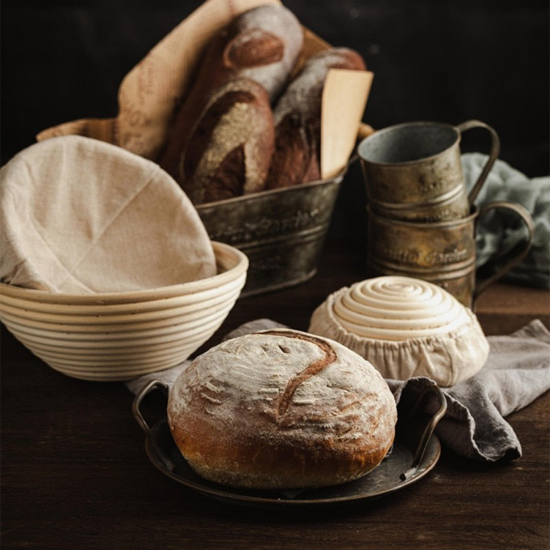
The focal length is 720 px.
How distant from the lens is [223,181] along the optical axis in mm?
1157

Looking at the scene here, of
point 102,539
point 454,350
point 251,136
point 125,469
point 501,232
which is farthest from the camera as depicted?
point 501,232

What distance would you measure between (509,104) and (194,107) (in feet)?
2.61

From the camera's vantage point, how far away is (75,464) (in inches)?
27.1

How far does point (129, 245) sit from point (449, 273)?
0.51 metres

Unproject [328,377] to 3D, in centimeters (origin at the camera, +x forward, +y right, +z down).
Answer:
(63, 5, 9)

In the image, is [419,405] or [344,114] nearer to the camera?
[419,405]

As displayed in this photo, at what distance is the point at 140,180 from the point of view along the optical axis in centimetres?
90

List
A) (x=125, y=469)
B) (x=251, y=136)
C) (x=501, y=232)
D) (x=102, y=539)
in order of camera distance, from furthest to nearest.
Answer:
(x=501, y=232) > (x=251, y=136) > (x=125, y=469) > (x=102, y=539)

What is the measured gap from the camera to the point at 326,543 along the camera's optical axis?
56cm

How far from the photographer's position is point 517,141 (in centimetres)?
169

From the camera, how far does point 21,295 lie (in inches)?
30.1

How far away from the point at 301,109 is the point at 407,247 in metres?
0.31

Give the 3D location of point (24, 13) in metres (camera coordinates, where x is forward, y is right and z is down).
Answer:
(1.53, -0.53, -0.55)

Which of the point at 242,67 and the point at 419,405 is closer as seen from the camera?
the point at 419,405

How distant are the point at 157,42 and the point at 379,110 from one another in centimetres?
53

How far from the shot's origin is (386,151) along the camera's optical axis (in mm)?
1216

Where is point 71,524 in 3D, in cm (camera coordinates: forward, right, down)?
(59, -17, 20)

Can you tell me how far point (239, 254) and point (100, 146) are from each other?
216mm

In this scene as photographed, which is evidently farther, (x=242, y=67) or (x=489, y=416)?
(x=242, y=67)

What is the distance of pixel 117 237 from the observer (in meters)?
0.89

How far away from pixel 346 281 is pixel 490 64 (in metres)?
0.68

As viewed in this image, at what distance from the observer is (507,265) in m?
1.12
